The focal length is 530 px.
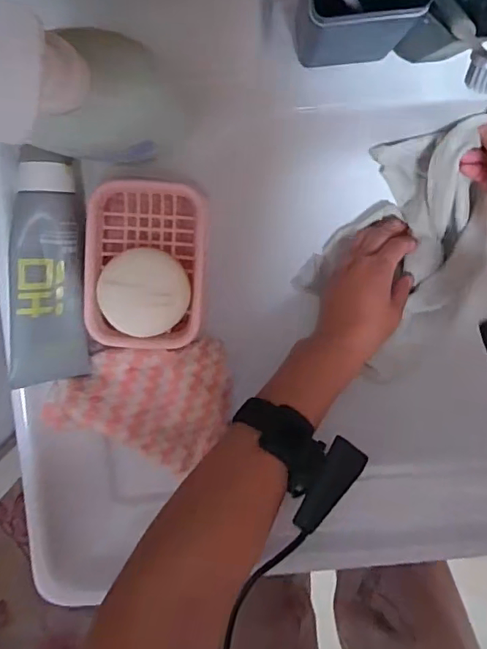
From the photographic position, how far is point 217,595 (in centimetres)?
35.2

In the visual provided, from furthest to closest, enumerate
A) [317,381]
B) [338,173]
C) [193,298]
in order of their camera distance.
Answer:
[338,173], [317,381], [193,298]

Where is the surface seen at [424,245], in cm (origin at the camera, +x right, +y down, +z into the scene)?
(17.4, -7.8, 49.5)

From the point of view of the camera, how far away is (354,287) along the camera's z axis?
17.87 inches

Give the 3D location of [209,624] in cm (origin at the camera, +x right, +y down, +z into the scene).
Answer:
(-1.9, 17.1, 34.4)

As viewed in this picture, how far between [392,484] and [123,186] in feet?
1.11

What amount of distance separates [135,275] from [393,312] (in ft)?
0.75

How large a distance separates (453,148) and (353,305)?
6.31 inches

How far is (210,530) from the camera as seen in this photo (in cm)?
37.0

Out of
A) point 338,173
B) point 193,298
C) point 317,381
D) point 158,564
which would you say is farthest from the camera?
point 338,173

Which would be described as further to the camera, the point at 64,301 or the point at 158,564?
the point at 64,301

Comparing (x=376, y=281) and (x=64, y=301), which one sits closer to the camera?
(x=64, y=301)

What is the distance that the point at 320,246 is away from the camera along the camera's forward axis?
526mm

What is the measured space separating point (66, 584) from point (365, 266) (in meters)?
0.34

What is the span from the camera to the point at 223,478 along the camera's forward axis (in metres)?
0.39

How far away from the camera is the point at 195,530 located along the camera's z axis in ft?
1.21

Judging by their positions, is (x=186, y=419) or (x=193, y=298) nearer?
(x=193, y=298)

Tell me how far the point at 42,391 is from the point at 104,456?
7.3cm

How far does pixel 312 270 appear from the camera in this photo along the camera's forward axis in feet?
1.72

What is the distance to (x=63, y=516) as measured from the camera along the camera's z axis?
0.43 meters

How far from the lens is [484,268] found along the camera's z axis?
491mm

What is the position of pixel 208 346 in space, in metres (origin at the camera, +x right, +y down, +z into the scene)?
(-0.027, 0.014, 0.442)

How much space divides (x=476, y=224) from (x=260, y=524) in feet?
1.05
